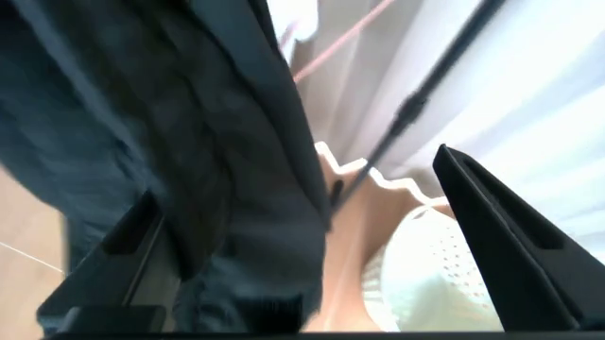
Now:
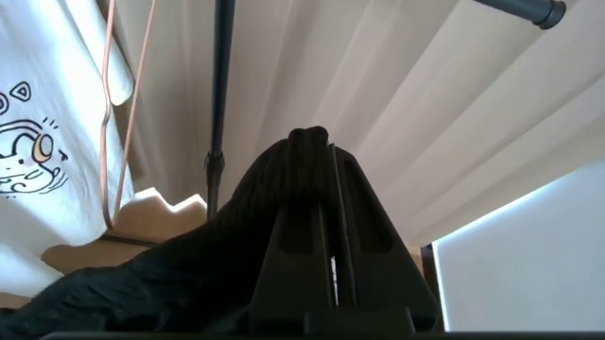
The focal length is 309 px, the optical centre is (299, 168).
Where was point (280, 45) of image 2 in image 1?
out of view
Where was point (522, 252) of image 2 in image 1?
out of view
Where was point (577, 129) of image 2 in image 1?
out of view
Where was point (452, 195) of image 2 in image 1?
out of view
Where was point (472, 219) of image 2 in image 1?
out of view
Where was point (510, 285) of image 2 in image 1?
out of view
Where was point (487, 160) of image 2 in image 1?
out of view
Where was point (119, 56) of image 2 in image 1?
out of view
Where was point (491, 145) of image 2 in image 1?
out of view
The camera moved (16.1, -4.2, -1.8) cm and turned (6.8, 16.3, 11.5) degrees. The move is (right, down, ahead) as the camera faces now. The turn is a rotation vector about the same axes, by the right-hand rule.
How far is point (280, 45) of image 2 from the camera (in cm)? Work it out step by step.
Match in image 1: out of view, so can't triangulate
Estimated depth ≈ 66.4 cm
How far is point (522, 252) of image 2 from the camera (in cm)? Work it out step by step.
Match in image 1: out of view, so can't triangulate
Estimated depth ≈ 95.3 cm
